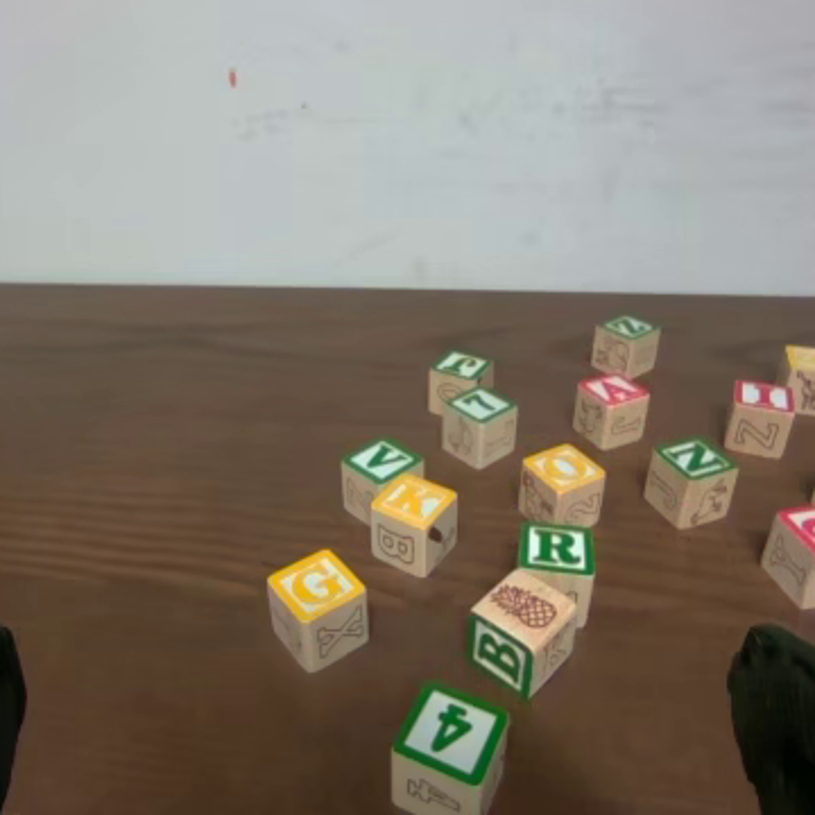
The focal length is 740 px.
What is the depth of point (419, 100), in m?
0.546
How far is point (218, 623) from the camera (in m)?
0.315
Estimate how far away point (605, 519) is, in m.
0.363
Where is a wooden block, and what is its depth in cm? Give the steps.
Position in the image: (315, 589)
Opposite edges: (297, 564), (343, 657)
Span in pixels = sqrt((343 - 297)^2 + (657 - 564)^2) = 104 px
True span: about 4.1 cm
Distance = focal length * true span / span in pixels = 740 * 4.1 / 104 = 29.2 cm
